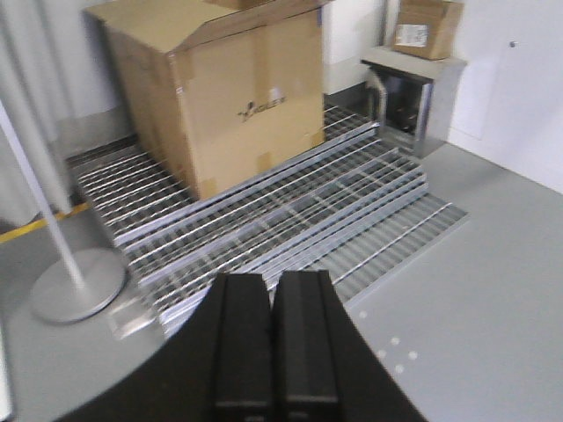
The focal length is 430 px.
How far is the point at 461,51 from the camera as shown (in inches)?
64.95

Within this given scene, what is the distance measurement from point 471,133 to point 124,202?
53.09 inches

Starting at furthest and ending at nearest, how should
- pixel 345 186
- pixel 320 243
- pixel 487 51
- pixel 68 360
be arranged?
pixel 487 51 → pixel 345 186 → pixel 320 243 → pixel 68 360

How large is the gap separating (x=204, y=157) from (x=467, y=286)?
0.83m

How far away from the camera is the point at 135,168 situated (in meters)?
1.50

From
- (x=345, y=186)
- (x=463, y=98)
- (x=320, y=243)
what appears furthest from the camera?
(x=463, y=98)

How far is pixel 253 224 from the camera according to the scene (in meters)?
1.28

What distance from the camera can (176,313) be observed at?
1098 millimetres

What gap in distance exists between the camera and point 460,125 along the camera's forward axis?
178.4 centimetres

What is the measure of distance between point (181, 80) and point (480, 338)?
98.9cm

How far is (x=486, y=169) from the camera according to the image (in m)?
1.68

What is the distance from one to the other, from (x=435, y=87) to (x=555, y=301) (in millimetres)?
826

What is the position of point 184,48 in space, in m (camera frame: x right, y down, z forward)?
(-0.208, -0.342, 1.045)

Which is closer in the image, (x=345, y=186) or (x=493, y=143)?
(x=345, y=186)

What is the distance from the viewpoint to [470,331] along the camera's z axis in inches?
44.13

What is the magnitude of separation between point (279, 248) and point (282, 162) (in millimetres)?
309

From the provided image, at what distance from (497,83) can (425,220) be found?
0.59 metres

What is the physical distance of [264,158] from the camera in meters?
1.35

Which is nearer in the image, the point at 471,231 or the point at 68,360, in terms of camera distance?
the point at 68,360

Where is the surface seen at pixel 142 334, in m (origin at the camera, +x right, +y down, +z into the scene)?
(-0.348, 0.390, 1.187)

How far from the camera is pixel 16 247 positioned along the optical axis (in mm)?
1515

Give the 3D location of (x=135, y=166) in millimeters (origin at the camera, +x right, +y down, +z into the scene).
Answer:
(-471, -86, 1506)
